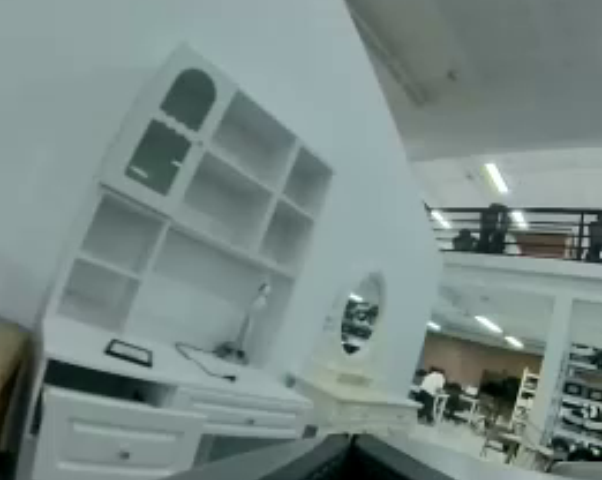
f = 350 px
Find the depth of pixel (x=146, y=169). Report lengths in meters.
=> 1.26 m.
So how far away from us is pixel (x=296, y=49) in this picture? Report lengths in meters.
=> 1.97 m.
Does pixel (x=326, y=349) or pixel (x=213, y=349) sit farther from the camera?
=> Pixel (x=326, y=349).
Checking: how far is pixel (x=561, y=123) from my camera right now? Report lengths in meters.
=> 4.57 m.
What's the camera depth reading for pixel (x=416, y=234)? Report lengths in meters.
=> 2.84 m.
Find the real distance, not the image one, between pixel (x=296, y=49) and pixel (x=326, y=349). Report lengths in meters.
=> 1.88 m.
i need the depth for pixel (x=559, y=291)
Report lengths in meters.
=> 3.70 m.
